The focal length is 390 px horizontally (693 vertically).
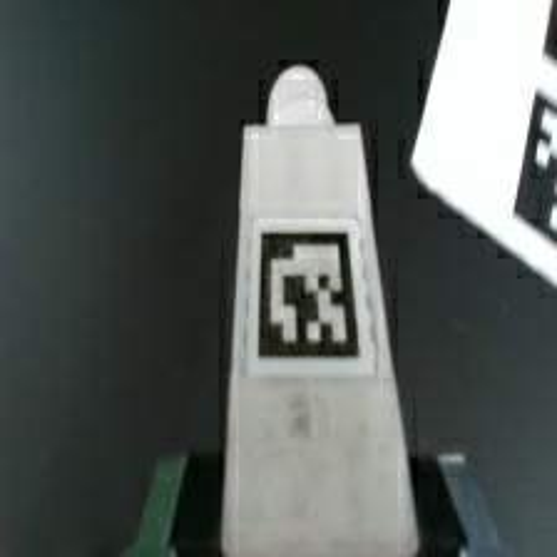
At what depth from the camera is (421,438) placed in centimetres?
17.9

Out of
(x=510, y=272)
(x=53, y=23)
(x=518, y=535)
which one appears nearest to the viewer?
(x=518, y=535)

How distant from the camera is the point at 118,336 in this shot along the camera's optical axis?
0.185m

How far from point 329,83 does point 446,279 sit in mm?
82

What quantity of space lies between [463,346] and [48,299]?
19.7cm

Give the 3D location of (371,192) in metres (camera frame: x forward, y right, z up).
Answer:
(0.199, 0.045, 0.023)

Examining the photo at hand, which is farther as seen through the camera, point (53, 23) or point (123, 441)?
point (53, 23)

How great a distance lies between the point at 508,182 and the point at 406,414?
88 mm

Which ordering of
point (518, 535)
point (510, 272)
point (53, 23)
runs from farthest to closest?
point (53, 23) → point (510, 272) → point (518, 535)

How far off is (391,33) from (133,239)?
0.492 ft

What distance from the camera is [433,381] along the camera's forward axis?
18.3 centimetres

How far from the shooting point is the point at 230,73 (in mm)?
211

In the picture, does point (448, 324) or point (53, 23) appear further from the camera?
point (53, 23)

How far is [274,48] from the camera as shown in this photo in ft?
0.700

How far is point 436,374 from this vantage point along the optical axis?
184 mm

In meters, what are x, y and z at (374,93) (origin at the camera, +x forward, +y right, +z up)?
(0.210, 0.049, 0.054)

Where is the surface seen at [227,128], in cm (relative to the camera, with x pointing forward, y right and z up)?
(20.5, -2.9, 4.3)

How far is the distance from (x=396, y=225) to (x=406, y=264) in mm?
12

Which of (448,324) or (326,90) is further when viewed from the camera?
(326,90)

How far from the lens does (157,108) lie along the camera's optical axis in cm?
20.6

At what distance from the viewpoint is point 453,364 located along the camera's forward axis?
0.185 m

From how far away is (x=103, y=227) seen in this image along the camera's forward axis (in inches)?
7.65

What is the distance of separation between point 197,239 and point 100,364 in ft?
0.180
